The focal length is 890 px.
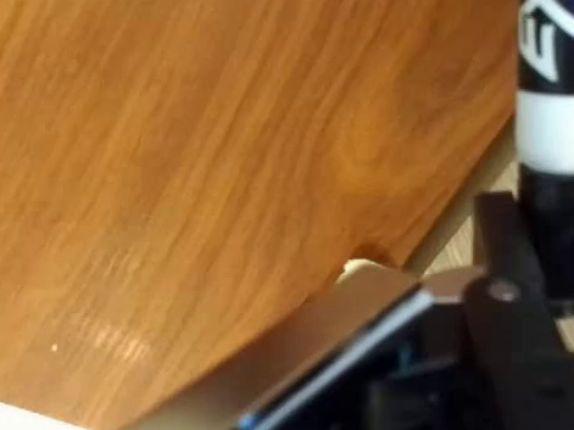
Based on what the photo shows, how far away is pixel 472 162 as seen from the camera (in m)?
0.303

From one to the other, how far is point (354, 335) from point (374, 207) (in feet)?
0.654

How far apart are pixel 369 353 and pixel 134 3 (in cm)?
18.8

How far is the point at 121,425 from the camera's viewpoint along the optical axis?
1.195 ft

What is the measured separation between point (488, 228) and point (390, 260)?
174 millimetres

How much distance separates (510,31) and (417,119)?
43mm

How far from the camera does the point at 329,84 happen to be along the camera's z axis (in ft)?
0.941

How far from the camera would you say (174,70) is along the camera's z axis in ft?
0.933

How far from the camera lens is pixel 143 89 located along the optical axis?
288 mm

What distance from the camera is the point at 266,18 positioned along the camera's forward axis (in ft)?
0.903

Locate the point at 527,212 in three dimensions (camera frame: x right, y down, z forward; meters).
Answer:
(0.043, 0.000, 0.156)

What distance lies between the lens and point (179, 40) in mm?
279

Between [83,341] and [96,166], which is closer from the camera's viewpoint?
[96,166]

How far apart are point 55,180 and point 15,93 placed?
0.033 metres

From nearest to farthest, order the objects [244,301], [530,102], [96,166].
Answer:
[530,102] → [96,166] → [244,301]

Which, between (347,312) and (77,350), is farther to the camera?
(77,350)

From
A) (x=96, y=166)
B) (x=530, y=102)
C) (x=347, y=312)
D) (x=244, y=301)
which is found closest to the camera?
(x=347, y=312)

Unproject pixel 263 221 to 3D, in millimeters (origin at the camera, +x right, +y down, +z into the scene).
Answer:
(-7, 2, 315)

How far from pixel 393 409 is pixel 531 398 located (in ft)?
0.096

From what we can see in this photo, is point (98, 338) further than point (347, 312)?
Yes

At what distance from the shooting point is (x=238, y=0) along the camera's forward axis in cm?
27.2

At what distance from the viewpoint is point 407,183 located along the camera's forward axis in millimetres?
307

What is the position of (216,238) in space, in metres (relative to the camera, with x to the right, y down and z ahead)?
(-0.024, 0.008, 0.319)
